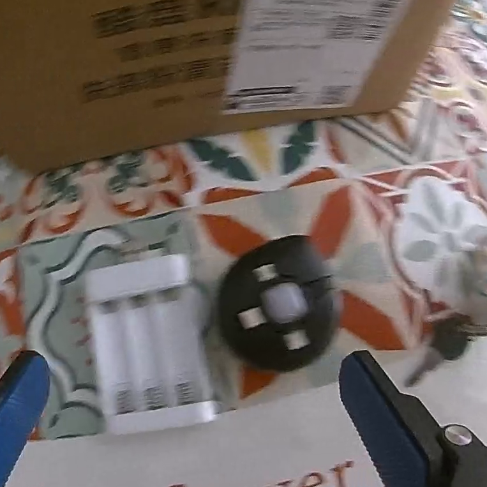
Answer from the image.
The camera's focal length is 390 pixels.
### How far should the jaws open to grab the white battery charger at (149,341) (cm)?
approximately 5.0 cm

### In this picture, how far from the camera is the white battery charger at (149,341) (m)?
approximately 0.169 m

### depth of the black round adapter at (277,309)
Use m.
approximately 0.151 m

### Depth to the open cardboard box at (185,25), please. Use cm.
approximately 13.2 cm

